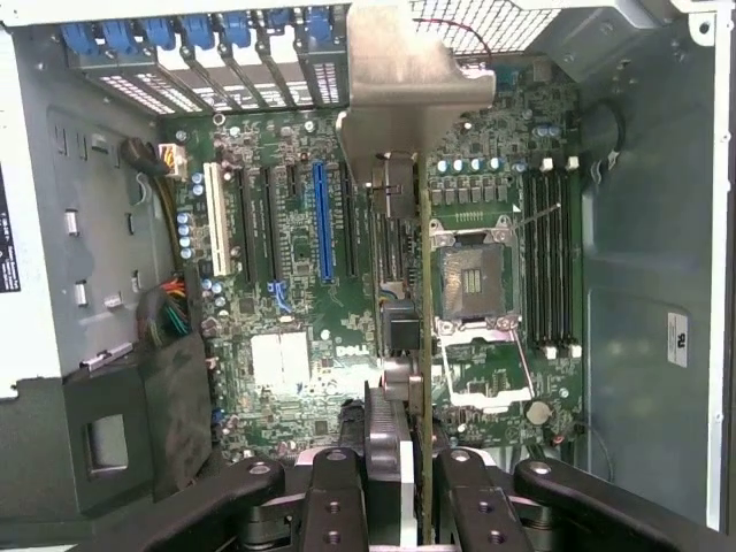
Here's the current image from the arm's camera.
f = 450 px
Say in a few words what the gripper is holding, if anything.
A circuit board seen edge-on

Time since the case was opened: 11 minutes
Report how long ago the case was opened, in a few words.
11 minutes ago

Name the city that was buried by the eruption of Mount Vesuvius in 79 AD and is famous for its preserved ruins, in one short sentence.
The city was Pompeii.

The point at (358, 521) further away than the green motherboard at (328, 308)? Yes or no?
no

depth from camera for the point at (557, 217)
~360 mm

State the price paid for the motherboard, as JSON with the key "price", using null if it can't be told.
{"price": null}

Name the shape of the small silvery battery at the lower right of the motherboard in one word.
Round

